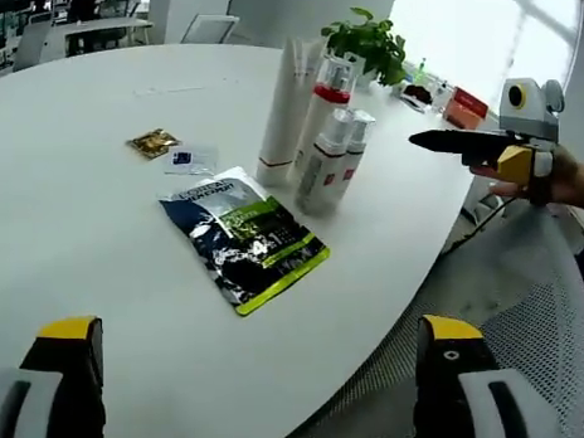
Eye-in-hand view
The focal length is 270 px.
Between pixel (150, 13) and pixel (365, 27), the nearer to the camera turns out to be pixel (365, 27).
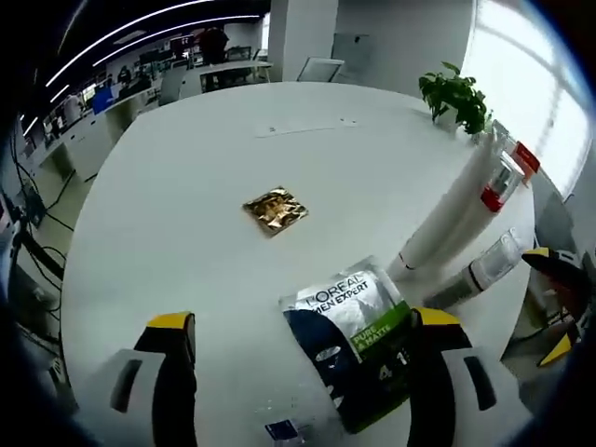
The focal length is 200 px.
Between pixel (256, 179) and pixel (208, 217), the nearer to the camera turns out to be pixel (208, 217).
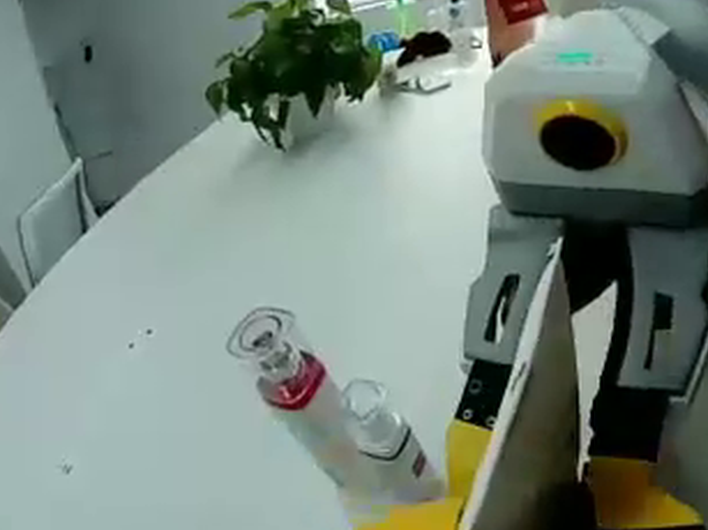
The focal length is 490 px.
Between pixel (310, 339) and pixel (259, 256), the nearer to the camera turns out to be pixel (310, 339).
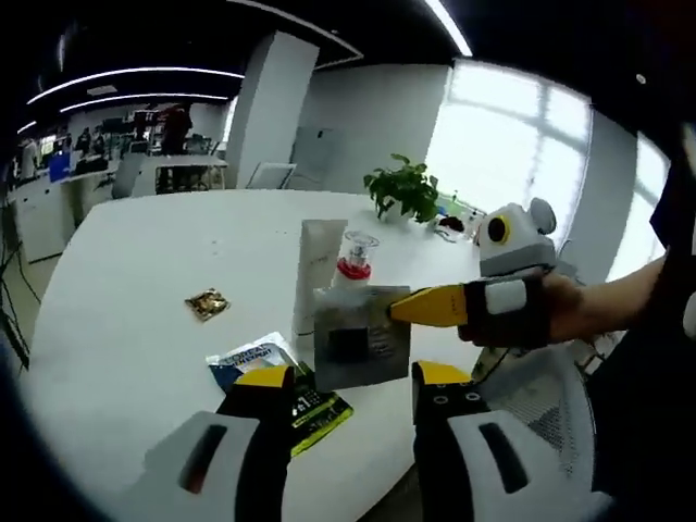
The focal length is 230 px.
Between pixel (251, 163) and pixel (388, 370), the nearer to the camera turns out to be pixel (388, 370).
